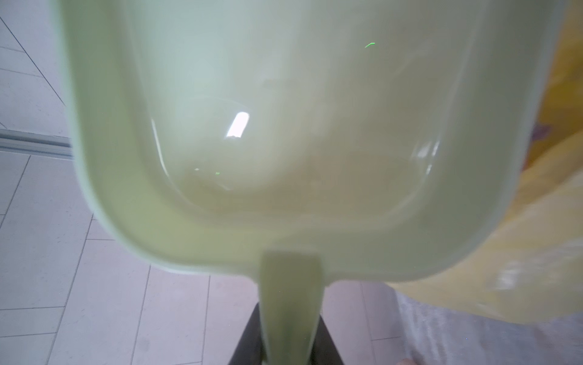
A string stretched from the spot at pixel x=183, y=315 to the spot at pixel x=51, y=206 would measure 34.3 cm.
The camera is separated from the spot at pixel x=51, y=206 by 41.5 cm.
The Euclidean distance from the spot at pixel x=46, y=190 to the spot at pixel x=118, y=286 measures 24.9 cm.
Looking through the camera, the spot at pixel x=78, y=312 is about 36.5 cm away.
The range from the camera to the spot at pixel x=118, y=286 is 39.6 cm.
